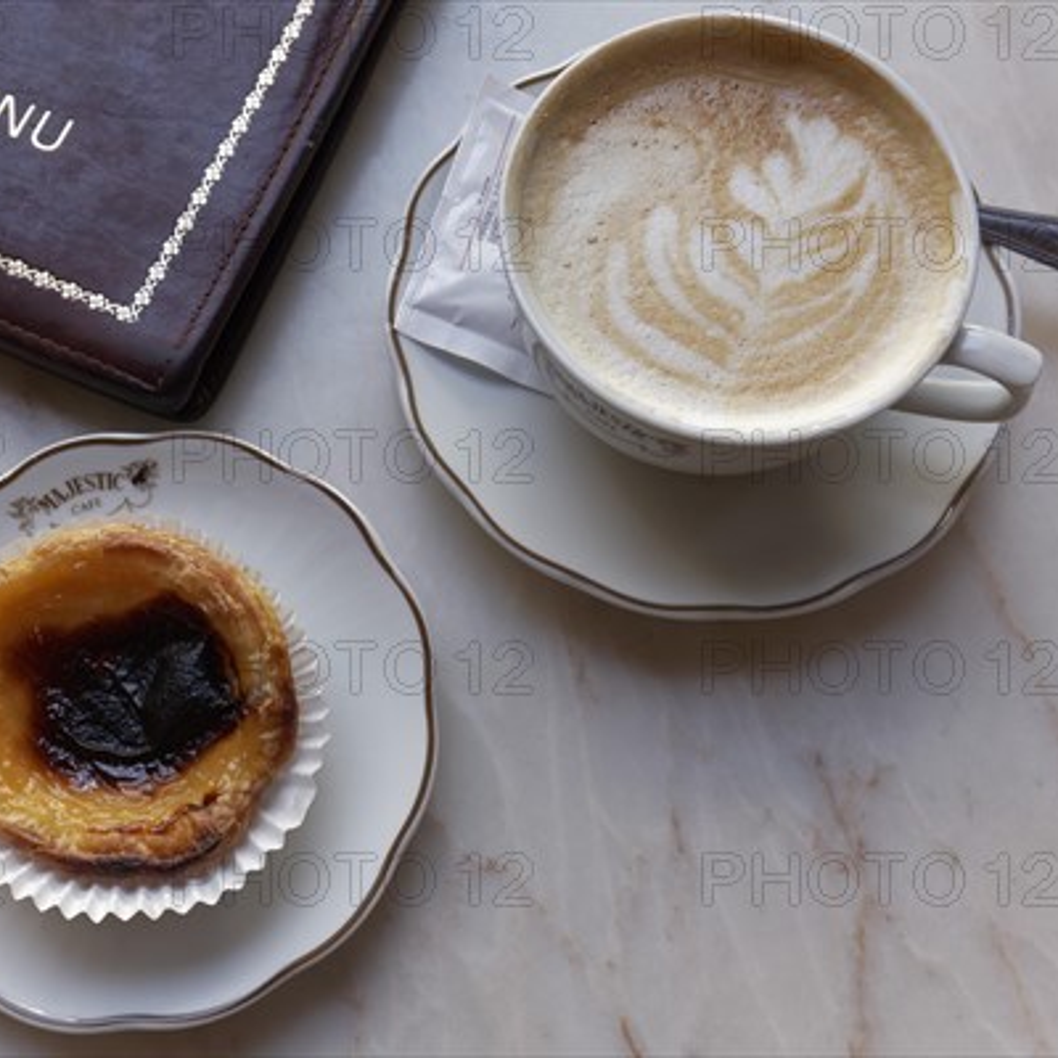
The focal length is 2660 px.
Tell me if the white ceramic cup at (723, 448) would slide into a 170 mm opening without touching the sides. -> yes
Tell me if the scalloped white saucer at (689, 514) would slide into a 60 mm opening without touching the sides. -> no
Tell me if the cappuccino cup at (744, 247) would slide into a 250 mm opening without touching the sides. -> yes
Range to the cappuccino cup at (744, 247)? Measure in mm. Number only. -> 595
